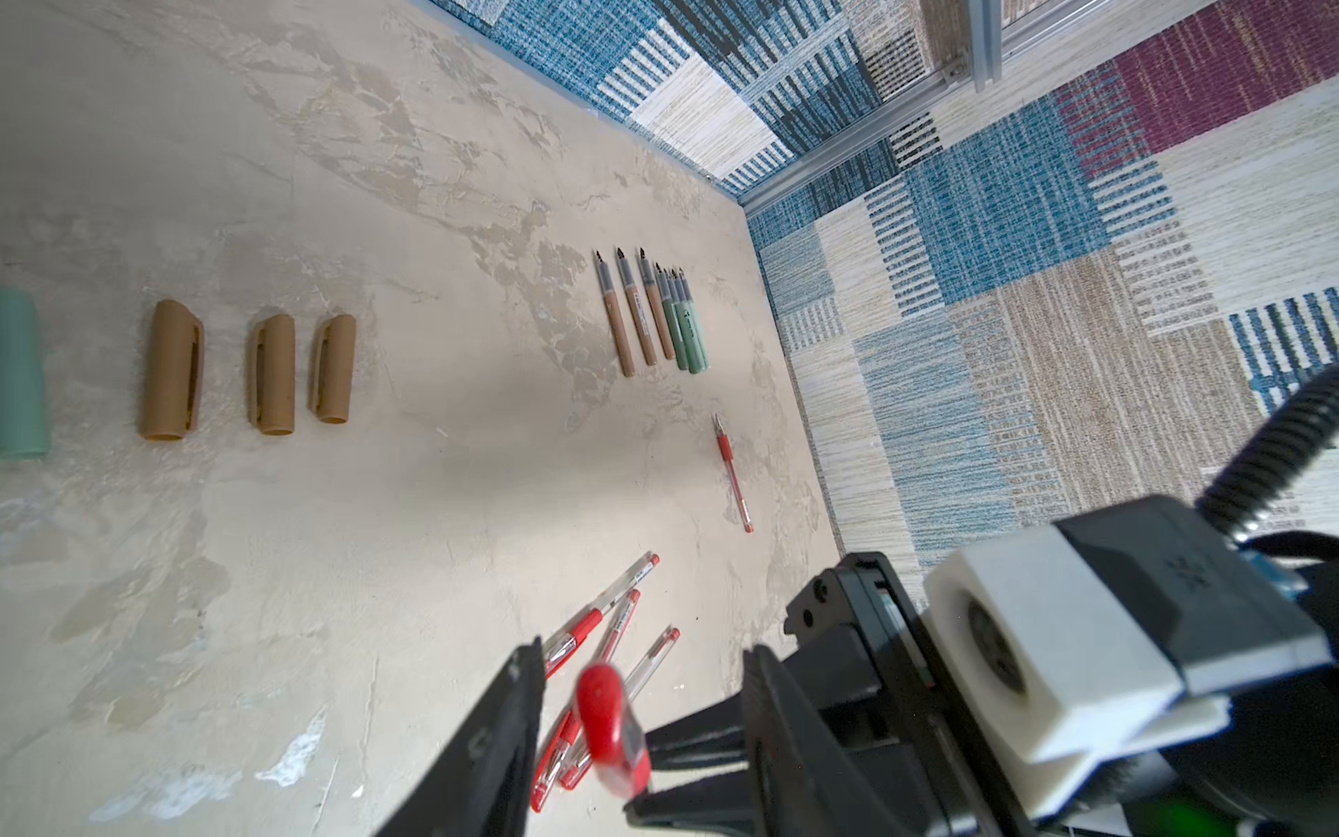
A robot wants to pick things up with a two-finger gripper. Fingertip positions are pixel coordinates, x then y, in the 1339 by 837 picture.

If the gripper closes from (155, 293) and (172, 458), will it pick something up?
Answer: Yes

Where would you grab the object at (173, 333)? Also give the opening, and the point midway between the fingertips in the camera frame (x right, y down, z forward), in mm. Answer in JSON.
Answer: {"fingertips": [[115, 371], [226, 377]], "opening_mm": 36, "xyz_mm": [-210, -12, 210]}

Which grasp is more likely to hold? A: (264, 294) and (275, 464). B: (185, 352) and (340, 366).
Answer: A

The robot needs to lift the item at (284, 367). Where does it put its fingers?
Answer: [[259, 300], [285, 455]]

